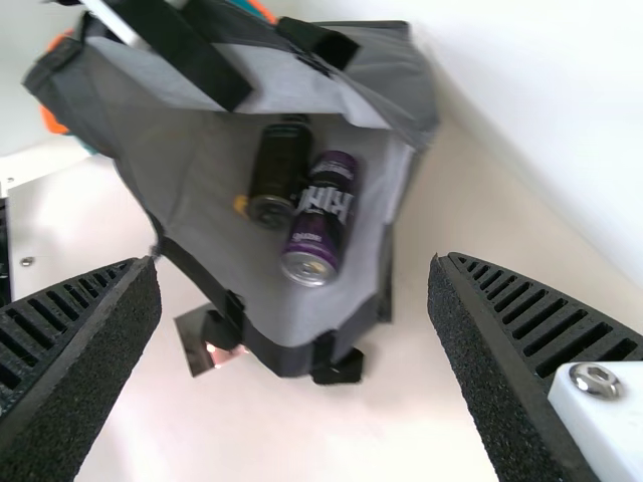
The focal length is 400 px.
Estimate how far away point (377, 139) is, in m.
0.506
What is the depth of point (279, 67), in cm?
24.2
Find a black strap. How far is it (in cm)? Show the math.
Position in the image: (153, 19)
Edge pixels: (167, 60), (194, 32)
Apparent span = √((194 − 167)² + (60 − 32)²) = 39 px
Physical span ≈ 2.1 cm
Distance = focal length × physical span / apparent span = 400 × 2.1 / 39 = 21.5 cm
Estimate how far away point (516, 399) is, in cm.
6.4
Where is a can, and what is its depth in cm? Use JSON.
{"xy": [311, 256], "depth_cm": 37.1}
